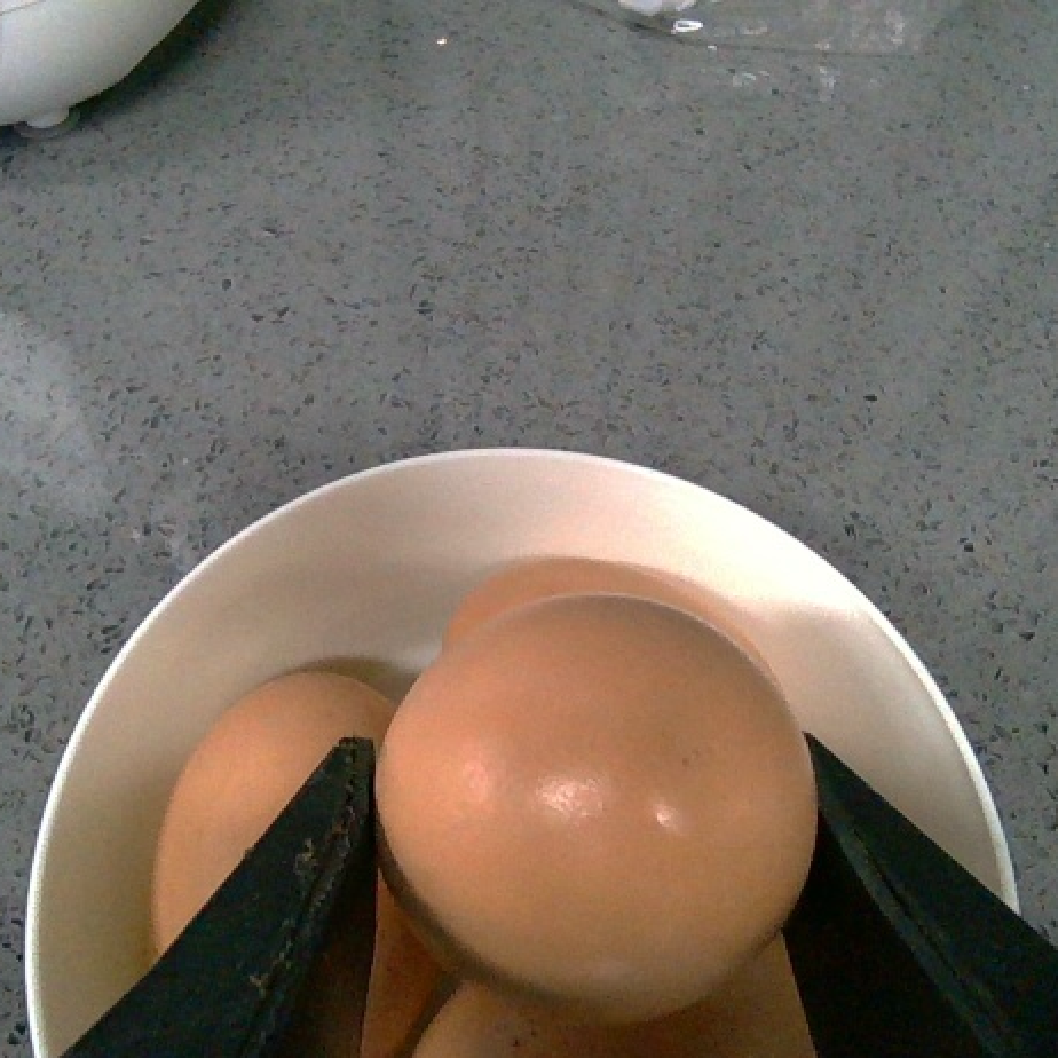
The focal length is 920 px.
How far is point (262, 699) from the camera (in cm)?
12.4
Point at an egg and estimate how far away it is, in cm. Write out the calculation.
Position in the image: (598, 777)
Opposite edges: (393, 726), (802, 879)
Size in the image = √((802 - 393)² + (879 - 726)²) = 437 px
Actual size ≈ 3.9 cm
Distance = focal length × actual size / size in the image = 920 × 3.9 / 437 = 8.2 cm
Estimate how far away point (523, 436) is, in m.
0.202
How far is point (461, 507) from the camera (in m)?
0.139
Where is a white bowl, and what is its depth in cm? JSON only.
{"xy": [353, 573], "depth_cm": 13.8}
